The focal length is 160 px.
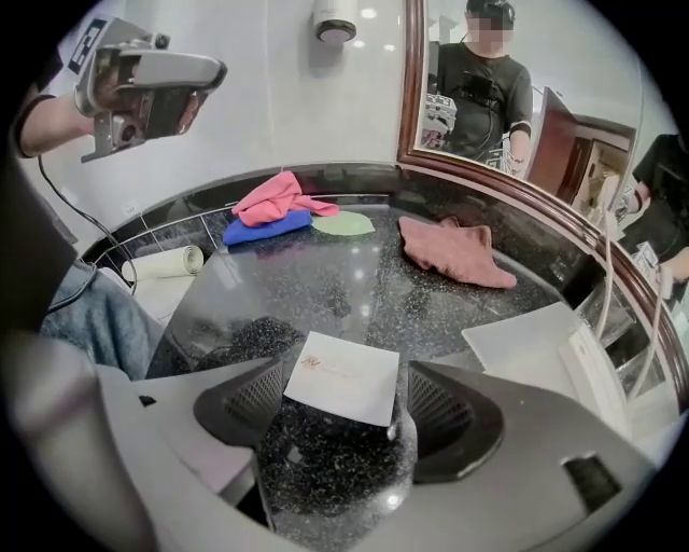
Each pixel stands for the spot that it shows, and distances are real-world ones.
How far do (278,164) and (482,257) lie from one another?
1.316ft

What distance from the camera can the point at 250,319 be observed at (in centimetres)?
15.0

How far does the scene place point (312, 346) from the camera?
0.384 ft

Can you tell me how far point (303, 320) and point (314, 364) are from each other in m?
0.05

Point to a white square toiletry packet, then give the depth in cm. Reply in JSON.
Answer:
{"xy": [342, 371], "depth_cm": 10.5}

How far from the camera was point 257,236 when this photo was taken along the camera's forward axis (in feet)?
0.81

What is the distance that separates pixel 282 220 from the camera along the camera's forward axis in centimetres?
25.4

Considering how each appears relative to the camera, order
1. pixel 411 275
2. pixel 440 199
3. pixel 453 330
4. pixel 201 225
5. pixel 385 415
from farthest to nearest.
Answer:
pixel 201 225
pixel 440 199
pixel 411 275
pixel 453 330
pixel 385 415

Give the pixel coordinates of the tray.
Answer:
(537, 344)

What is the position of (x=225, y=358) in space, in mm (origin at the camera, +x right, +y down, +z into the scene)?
(-111, 73, 119)

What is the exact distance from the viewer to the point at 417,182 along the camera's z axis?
27.8 centimetres

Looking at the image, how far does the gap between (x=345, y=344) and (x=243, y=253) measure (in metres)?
0.22

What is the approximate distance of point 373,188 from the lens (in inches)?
12.50

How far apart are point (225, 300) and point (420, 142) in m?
0.40

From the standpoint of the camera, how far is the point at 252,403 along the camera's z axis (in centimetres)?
6.1

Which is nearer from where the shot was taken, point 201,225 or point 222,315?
point 222,315

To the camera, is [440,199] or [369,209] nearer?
[440,199]

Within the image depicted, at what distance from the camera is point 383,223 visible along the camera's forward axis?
0.960 feet

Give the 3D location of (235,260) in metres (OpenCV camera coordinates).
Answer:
(-0.171, -0.028, 0.220)
